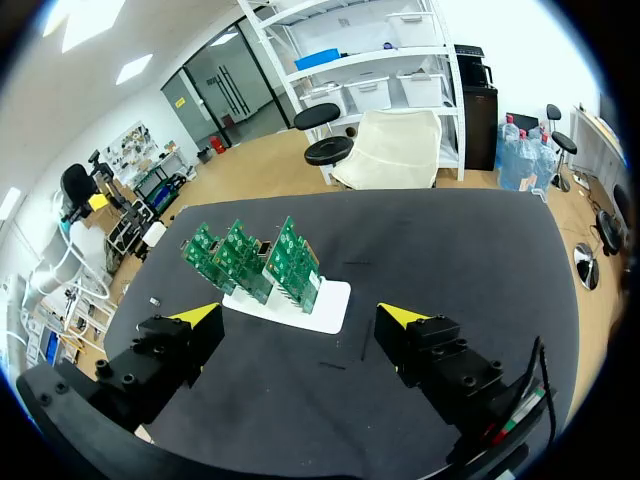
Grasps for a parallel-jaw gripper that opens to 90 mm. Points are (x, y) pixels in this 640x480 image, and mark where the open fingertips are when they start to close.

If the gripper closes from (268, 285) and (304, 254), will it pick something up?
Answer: No

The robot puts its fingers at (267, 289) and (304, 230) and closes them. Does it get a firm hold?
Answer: Yes

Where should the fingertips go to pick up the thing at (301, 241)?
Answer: [[271, 290], [300, 230]]

